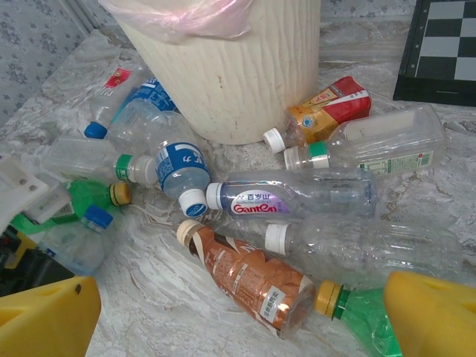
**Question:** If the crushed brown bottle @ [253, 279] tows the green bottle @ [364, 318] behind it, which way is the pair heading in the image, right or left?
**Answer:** left

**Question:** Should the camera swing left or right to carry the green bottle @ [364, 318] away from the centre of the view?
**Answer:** left

